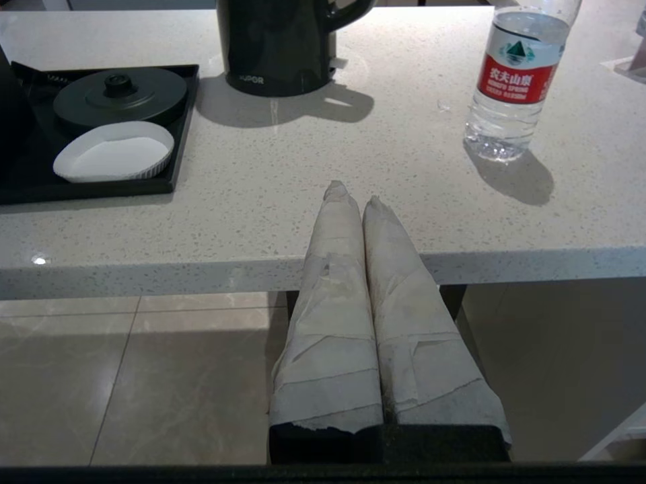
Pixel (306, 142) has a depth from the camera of 43.3 centimeters.
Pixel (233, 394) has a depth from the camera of 116.5 centimeters.
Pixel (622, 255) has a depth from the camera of 34.6 centimeters.
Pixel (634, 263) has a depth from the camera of 35.2 centimeters.
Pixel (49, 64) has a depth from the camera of 55.9 centimeters.
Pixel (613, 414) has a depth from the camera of 60.6 centimeters.
